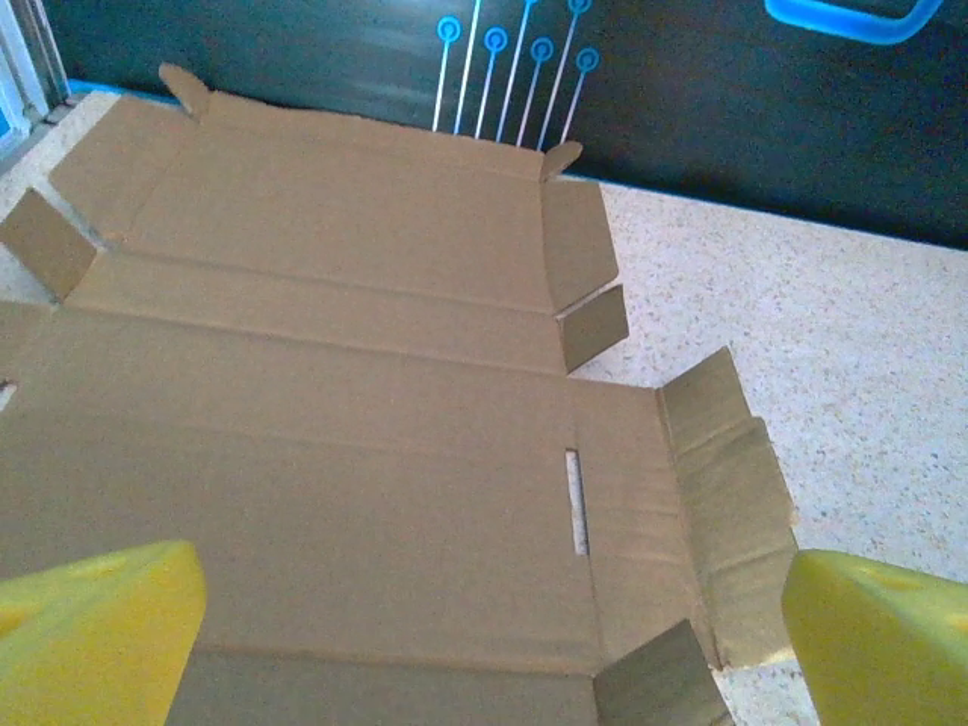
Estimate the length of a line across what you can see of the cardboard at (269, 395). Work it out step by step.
True size ≈ 35.5 cm
Edges: (15, 394), (741, 397)
Size in the image = sqrt((741 - 15)^2 + (397 - 394)^2) = 726 px
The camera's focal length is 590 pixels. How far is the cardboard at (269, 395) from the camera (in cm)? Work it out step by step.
Distance = focal length * true size / size in the image = 590 * 35.5 / 726 = 28.8 cm
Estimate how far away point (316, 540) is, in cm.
25.7
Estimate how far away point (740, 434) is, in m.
0.292
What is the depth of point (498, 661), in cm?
23.8
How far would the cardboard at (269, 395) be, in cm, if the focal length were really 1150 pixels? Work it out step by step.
Distance = focal length * true size / size in the image = 1150 * 35.5 / 726 = 56.2 cm
